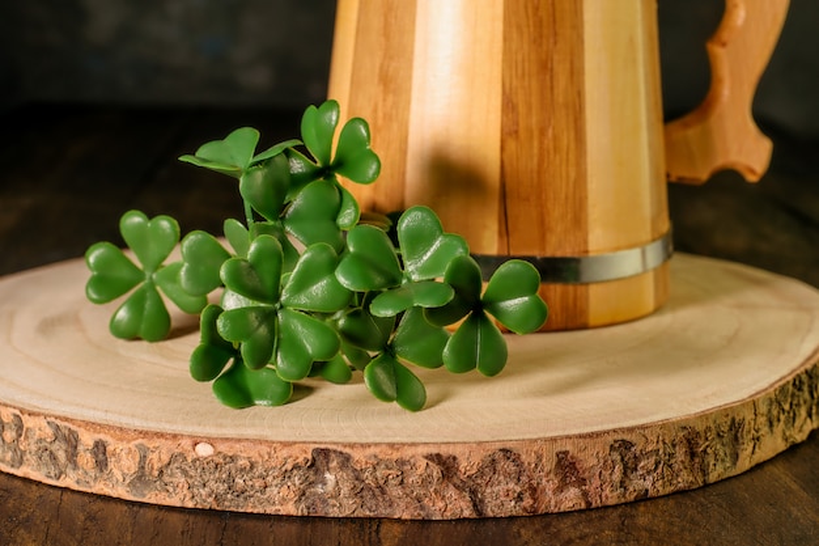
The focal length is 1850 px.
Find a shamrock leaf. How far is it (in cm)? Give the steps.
Pixel: (254, 301)
Edge pixels: (250, 367), (259, 236)
Size in the image = sqrt((259 - 250)^2 + (367 - 236)^2) = 131 px
Actual size ≈ 4.2 cm
Distance = focal length * actual size / size in the image = 1850 * 4.2 / 131 = 59.3 cm
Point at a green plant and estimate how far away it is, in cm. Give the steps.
Pixel: (314, 278)
Edge pixels: (94, 246), (546, 313)
Size in the image = sqrt((546 - 94)^2 + (313 - 246)^2) = 457 px
Actual size ≈ 14.8 cm
Distance = focal length * actual size / size in the image = 1850 * 14.8 / 457 = 59.9 cm
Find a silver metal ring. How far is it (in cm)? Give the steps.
Pixel: (588, 262)
Edge pixels: (480, 270), (669, 257)
Size in the image = sqrt((669 - 480)^2 + (270 - 257)^2) = 189 px
Actual size ≈ 7.0 cm
Distance = focal length * actual size / size in the image = 1850 * 7.0 / 189 = 68.5 cm
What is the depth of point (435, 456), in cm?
57.3
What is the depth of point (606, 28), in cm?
67.6
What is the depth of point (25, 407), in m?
0.603
